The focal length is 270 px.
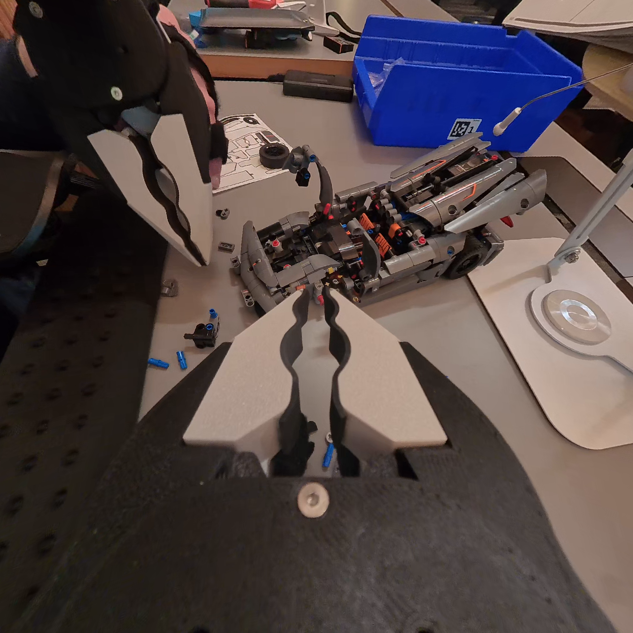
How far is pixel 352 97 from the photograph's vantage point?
0.49 meters

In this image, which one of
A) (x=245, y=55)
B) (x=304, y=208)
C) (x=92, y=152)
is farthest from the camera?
(x=245, y=55)

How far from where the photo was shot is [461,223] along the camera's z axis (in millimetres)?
232

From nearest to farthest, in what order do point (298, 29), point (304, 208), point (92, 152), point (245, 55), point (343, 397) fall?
point (343, 397), point (92, 152), point (304, 208), point (245, 55), point (298, 29)

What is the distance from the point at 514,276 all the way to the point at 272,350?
32.1 centimetres

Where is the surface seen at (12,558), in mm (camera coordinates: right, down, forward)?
(-164, 131, 143)

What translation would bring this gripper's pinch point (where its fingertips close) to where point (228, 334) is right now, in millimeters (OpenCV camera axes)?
(-81, 31, 90)

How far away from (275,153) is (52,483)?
0.41 metres

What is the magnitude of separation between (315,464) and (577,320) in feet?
0.94

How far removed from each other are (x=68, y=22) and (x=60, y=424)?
23.5 centimetres

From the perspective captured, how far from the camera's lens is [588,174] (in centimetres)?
42.8

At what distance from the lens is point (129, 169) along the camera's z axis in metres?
0.18

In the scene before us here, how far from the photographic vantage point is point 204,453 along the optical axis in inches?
2.39

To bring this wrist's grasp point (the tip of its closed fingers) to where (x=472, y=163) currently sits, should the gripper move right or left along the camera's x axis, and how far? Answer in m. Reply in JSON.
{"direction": "right", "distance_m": 0.147}

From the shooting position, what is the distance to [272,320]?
105 millimetres

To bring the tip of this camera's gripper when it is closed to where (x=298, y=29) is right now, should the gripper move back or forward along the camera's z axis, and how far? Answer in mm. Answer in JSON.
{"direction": "forward", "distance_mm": 367}

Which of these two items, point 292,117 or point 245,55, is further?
point 245,55

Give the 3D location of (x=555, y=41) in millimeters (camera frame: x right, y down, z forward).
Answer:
(1354, -1556, 1503)

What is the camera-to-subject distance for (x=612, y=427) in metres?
0.22

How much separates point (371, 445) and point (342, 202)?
269 mm

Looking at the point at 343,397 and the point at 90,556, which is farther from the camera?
the point at 343,397

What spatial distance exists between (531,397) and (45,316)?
41.5 cm

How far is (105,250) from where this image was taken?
0.836ft

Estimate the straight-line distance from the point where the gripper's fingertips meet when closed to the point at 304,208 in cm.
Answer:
22.4

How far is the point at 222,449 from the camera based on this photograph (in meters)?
0.06

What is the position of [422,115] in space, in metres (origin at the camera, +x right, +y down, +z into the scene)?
(0.156, -0.294, 0.389)

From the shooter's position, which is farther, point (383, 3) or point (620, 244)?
point (383, 3)
